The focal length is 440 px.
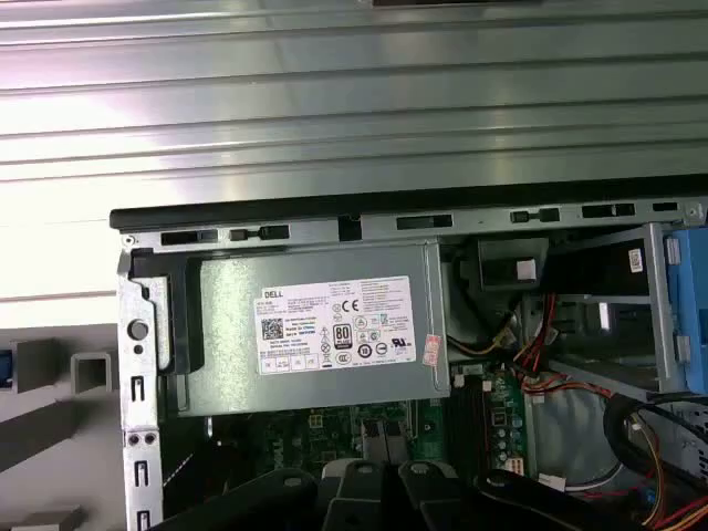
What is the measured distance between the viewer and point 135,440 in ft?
0.642

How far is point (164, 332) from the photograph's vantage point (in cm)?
20.0

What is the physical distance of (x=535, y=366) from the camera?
0.318 metres

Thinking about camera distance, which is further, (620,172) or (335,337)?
(620,172)

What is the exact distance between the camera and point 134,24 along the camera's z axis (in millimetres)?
382

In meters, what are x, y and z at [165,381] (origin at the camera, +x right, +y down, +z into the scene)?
(-0.090, 0.052, 0.207)

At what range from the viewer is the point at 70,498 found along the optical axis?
0.354 m

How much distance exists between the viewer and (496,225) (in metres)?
0.211

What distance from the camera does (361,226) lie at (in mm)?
209

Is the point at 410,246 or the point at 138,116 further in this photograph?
the point at 138,116

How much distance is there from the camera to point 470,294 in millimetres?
368

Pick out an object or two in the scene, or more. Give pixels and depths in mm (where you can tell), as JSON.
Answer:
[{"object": "power supply", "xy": [320, 322], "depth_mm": 216}, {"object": "fixture", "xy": [45, 427], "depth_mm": 326}, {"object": "disk", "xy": [6, 366]}]

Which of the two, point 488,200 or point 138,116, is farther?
point 138,116

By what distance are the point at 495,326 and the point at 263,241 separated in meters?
0.235

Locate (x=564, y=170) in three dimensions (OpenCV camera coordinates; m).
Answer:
(0.188, -0.089, 0.387)

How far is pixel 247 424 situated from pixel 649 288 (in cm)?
29.2

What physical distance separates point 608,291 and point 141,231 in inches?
10.31

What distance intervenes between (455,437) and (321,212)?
23.4 centimetres
